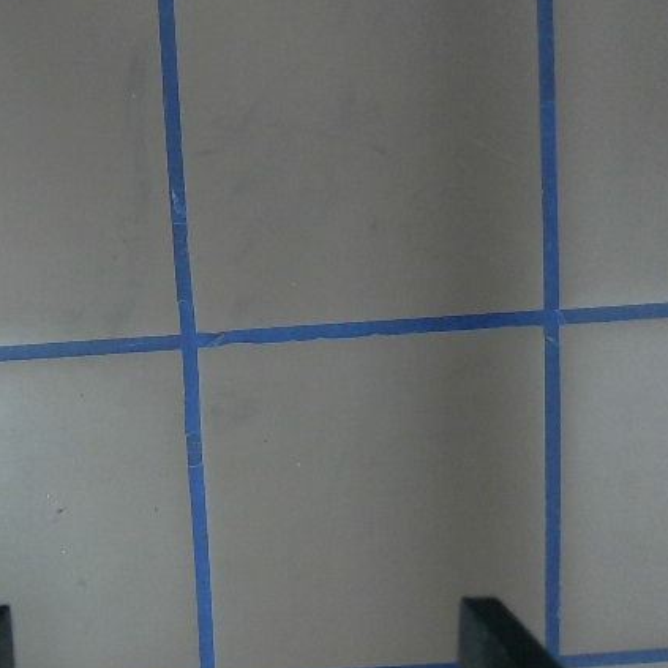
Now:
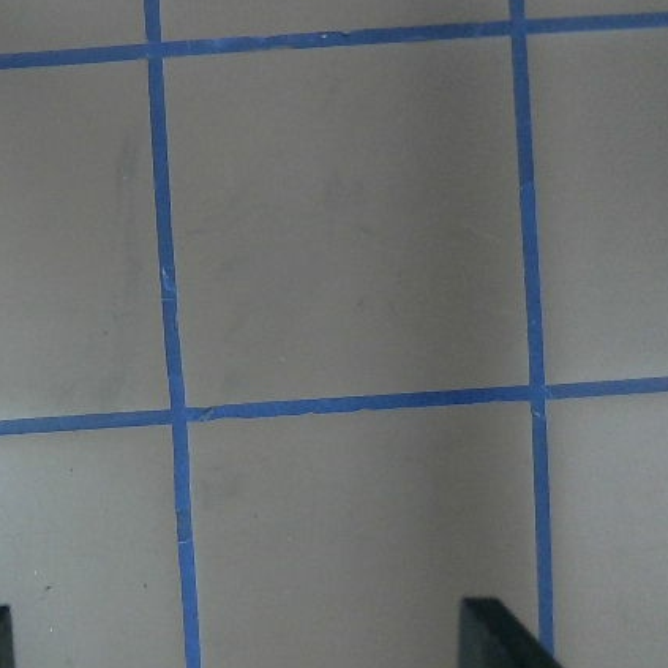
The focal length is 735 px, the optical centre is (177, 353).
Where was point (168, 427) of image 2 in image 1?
[178, 352]
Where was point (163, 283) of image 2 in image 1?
[173, 206]
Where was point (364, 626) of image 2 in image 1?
[371, 548]
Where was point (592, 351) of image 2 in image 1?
[609, 275]
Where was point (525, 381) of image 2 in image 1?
[538, 306]
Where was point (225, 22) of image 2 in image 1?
out of view
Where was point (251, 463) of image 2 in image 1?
[262, 388]
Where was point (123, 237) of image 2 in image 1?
[133, 159]
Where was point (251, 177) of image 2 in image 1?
[264, 96]
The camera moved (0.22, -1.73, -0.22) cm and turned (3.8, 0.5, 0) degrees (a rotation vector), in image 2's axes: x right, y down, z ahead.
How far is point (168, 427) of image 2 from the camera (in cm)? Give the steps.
Match in image 1: (178, 352)
Lens distortion: small
Corrected for the turn = (178, 352) rotated by (-3.8, -0.5, 0) degrees = (172, 401)
Parallax in y = 401 - 427 = -26 px
Pixels from centre = 401 - 353 = 48 px
Depth = (focal length * move down - pixels from centre * move ahead) / parallax = (735 * (-1.73) - 48 * (-0.22)) / (-26) = (-1271.55 - (-10.56)) / (-26) = -1260.99 / (-26) = 48.5 cm
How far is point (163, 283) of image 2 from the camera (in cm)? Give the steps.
Match in image 1: (173, 206)
Lens distortion: small
Corrected for the turn = (173, 206) rotated by (-3.8, -0.5, 0) degrees = (167, 256)
Parallax in y = 256 - 283 = -27 px
Pixels from centre = 256 - 353 = -97 px
Depth = (focal length * move down - pixels from centre * move ahead) / parallax = (735 * (-1.73) - (-97) * (-0.22)) / (-27) = (-1271.55 - 21.34) / (-27) = -1292.89 / (-27) = 47.9 cm
